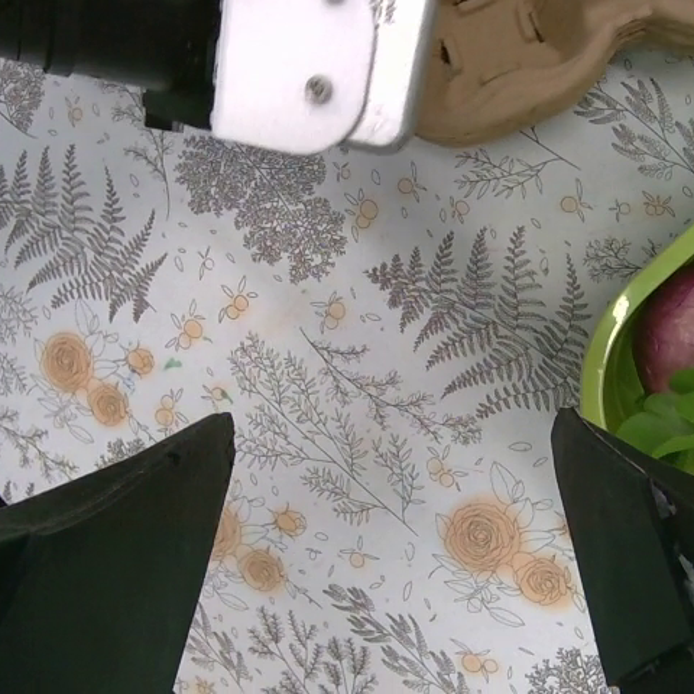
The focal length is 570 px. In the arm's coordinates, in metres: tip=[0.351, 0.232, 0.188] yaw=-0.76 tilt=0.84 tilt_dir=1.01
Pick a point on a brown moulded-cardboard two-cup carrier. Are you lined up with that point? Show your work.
Brown moulded-cardboard two-cup carrier: at (479, 65)
Going straight down, the gripper lands at: (465, 371)
Offset right in the picture ≈ 0.010 m
Offset up in the picture ≈ 0.154 m
Picture right, in the arm's axes = (cos(yaw), sin(yaw)) = (cos(-0.76), sin(-0.76)) = (0.725, -0.689)
Picture up, in the arm's axes = (-sin(yaw), cos(yaw)) = (0.689, 0.725)
Move = offset right × picture right + offset up × picture up = 0.010 × (0.725, -0.689) + 0.154 × (0.689, 0.725) = (0.113, 0.105) m
Goal = tip + move = (0.351, 0.232) + (0.113, 0.105) = (0.464, 0.337) m
Length of the move = √(0.113² + 0.105²) = 0.154 m
Lined up (within 0.02 m)? 0.154 ≥ 0.02, so no
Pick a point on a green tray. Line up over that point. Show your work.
Green tray: at (610, 389)
Going straight down, the gripper lands at: (465, 371)
Offset right in the picture ≈ 0.068 m
Offset up in the picture ≈ 0.000 m
Picture right, in the arm's axes = (cos(yaw), sin(yaw)) = (cos(-0.76), sin(-0.76)) = (0.725, -0.689)
Picture up, in the arm's axes = (-sin(yaw), cos(yaw)) = (0.689, 0.725)
Move = offset right × picture right + offset up × picture up = 0.068 × (0.725, -0.689) + 0.000 × (0.689, 0.725) = (0.049, -0.047) m
Goal = tip + move = (0.351, 0.232) + (0.049, -0.047) = (0.400, 0.185) m
Length of the move = √(0.049² + (-0.047)²) = 0.068 m
Lined up to begin with (within 0.02 m)? 0.068 ≥ 0.02, so no
